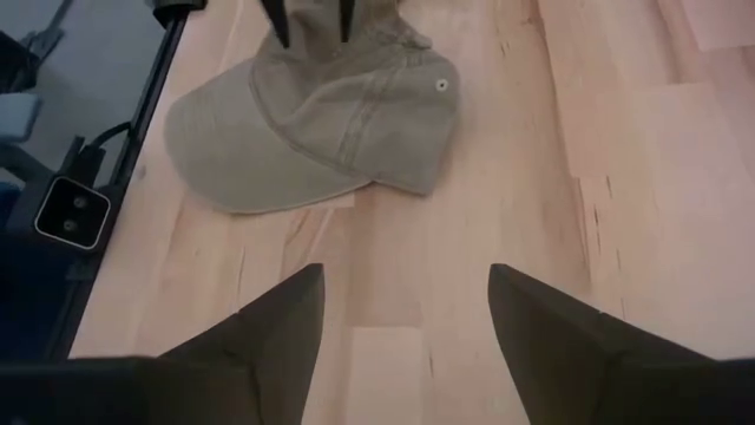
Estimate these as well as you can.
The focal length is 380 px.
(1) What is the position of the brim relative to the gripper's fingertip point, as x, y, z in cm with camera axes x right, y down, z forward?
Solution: (-10.4, -5.2, 14.9)
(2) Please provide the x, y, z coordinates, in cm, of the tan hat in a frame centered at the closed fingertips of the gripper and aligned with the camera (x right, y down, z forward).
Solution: (-4.4, -7.9, 13.3)
